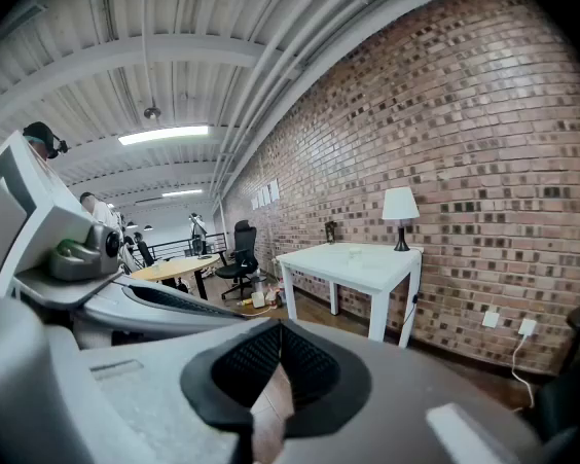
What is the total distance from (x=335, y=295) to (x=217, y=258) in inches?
50.24

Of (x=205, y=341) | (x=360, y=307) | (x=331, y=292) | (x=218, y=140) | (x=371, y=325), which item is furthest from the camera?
(x=218, y=140)

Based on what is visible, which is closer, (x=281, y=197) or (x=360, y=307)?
(x=360, y=307)

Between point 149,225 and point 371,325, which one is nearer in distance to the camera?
point 371,325

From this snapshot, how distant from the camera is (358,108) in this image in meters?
1.006

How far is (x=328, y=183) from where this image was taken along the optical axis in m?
1.423

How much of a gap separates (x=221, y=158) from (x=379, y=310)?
4.076 m

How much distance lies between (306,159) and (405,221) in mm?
1159

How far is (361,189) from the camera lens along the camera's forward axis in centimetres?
115.1

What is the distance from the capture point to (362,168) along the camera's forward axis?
1.108m

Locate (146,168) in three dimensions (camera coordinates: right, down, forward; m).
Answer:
(-3.780, -1.770, 3.061)

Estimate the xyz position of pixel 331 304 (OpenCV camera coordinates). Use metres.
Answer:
(0.444, 0.752, 1.513)

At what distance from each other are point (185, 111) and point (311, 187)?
241.8 cm

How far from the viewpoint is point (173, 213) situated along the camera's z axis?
443.9 cm

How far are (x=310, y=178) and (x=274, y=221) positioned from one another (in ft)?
3.450

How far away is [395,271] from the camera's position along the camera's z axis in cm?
58.0

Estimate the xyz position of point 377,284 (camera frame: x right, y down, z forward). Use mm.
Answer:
(324, 189, 513)

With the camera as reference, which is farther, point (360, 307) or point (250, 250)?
point (250, 250)

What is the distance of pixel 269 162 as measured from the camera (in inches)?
90.70

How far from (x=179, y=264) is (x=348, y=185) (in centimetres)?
184.3

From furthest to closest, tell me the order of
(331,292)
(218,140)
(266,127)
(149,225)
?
1. (149,225)
2. (218,140)
3. (266,127)
4. (331,292)

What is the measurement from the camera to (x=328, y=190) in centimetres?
144.1

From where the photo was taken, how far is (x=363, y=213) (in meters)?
1.168
